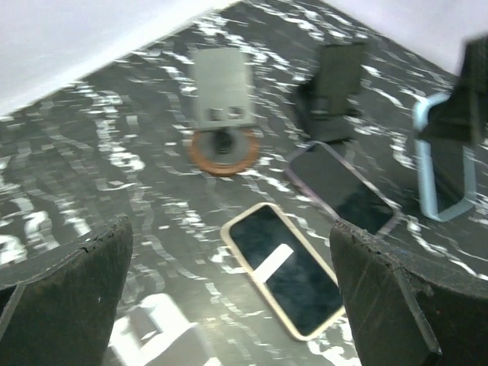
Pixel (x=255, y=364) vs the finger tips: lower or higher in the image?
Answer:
In the image, pixel (x=255, y=364) appears lower than the finger tips.
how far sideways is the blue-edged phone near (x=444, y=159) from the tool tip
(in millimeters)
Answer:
Just about 258 millimeters right.
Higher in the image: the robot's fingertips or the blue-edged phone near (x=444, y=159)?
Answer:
The blue-edged phone near (x=444, y=159) is higher in the image.
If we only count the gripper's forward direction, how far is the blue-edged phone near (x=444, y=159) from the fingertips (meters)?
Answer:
The blue-edged phone near (x=444, y=159) is 0.198 meters ahead.
